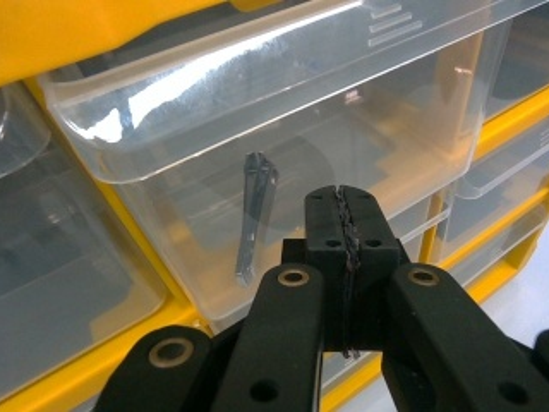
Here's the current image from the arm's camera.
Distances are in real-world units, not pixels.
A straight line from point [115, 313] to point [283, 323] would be 76mm long.
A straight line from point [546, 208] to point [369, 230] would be 243mm long.
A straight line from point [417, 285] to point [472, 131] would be 102mm long.
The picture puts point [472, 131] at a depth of 146mm.
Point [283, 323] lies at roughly 63mm from the camera.
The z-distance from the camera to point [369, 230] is 88mm.
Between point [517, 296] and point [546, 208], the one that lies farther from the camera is point [517, 296].
